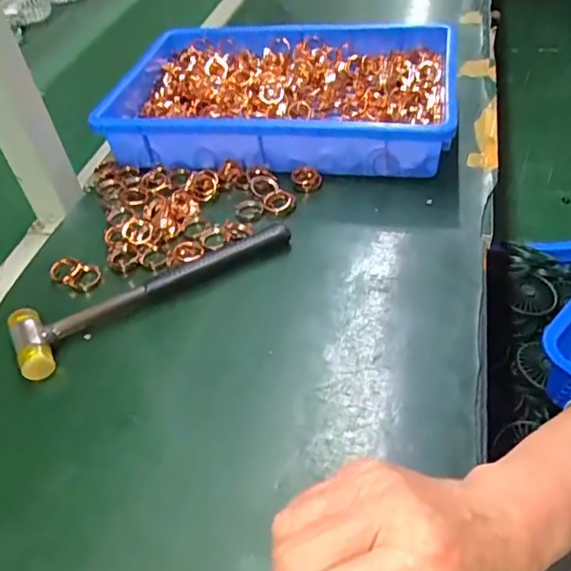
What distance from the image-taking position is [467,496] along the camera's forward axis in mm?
239

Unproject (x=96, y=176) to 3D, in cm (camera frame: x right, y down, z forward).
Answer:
(-20.0, -11.5, 60.1)

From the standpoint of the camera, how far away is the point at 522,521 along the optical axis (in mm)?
235

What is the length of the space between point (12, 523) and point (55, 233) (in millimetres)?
281

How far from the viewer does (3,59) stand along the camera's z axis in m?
0.46

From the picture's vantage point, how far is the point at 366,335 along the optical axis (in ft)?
1.42

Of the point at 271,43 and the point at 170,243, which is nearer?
the point at 170,243

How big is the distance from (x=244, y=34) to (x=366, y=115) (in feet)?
0.63

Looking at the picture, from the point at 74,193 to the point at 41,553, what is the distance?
0.34m

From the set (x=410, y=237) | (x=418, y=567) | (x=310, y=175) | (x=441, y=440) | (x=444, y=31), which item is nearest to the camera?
(x=418, y=567)

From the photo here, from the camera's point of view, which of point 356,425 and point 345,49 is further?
point 345,49

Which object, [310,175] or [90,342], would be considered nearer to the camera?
[90,342]

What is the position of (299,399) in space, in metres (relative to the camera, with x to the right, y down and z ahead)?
(0.010, 0.080, 0.400)

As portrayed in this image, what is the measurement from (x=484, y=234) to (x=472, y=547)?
13.35 inches

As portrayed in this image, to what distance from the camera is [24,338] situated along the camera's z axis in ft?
1.42

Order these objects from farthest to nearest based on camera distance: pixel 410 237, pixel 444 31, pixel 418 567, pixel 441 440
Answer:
pixel 444 31 > pixel 410 237 > pixel 441 440 > pixel 418 567

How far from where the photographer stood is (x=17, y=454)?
1.292ft

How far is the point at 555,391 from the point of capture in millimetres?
708

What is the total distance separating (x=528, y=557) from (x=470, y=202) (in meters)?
0.36

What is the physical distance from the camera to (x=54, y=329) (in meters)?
0.44

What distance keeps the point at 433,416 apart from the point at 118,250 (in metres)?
0.30

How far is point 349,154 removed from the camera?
1.795 ft

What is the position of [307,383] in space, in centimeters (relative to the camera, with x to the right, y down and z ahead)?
(1.6, 7.0, 40.7)
